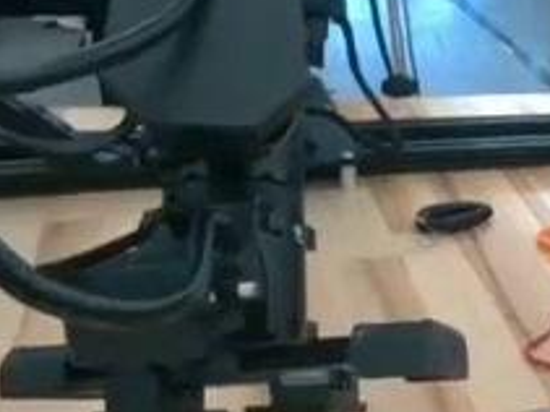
Question: How far does the spot at [363, 183] lie from the point of view of this shot?
Answer: 68.1 cm

Question: The spot at [548, 220]: less than 46 cm from camera?
Answer: no

Question: How far is the spot at [504, 56] from me, looking through this camera?
Answer: 355.5 cm

Question: Could you check which is nearer to the camera, the spot at [449, 56] or the spot at [243, 142]?
Answer: the spot at [243, 142]

Question: Given 50 cm, is the spot at [374, 329] nearer the camera than that?
Answer: yes

Question: What's the distance to the spot at [66, 199] from the camera position?
Answer: 66.7 cm

